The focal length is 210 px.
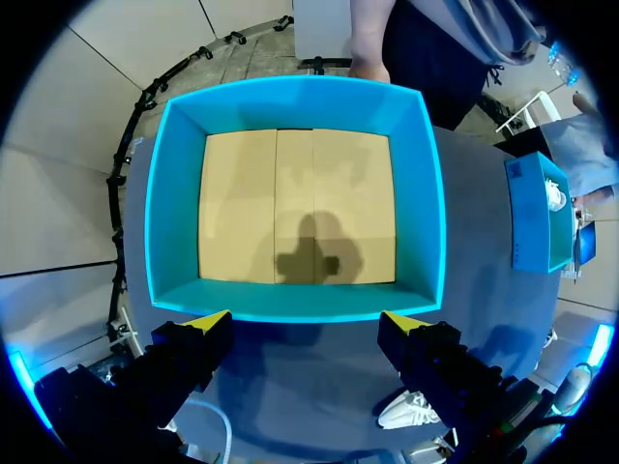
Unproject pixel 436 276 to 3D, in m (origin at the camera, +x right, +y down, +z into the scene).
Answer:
(0.157, 0.049, 0.210)

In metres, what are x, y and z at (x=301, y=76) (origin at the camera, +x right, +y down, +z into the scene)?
(-0.008, -0.206, 0.203)

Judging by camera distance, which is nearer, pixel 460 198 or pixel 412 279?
pixel 412 279

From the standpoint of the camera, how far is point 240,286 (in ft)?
1.027

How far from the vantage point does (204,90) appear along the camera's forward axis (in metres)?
0.208

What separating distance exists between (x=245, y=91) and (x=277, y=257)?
26.8cm

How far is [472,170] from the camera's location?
1.133 feet

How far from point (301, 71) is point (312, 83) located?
1315 millimetres

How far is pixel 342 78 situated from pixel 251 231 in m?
0.276

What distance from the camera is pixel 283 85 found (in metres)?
0.218

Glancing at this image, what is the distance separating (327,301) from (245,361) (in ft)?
0.790

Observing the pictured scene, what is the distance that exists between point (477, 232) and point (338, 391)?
468 mm

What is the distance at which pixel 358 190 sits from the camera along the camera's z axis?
34.0cm

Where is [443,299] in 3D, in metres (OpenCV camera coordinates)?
(0.285, 0.131, 0.345)

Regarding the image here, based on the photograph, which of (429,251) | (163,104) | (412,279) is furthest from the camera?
(163,104)

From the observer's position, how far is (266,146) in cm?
33.8

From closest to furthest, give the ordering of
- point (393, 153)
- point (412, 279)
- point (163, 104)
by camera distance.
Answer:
1. point (412, 279)
2. point (393, 153)
3. point (163, 104)

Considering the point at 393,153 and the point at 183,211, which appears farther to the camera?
the point at 393,153

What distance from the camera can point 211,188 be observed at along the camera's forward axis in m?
0.338

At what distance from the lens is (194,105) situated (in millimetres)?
233

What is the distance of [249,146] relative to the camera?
337 millimetres

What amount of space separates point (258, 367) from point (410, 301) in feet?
1.032

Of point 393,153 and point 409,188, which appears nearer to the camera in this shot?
point 409,188
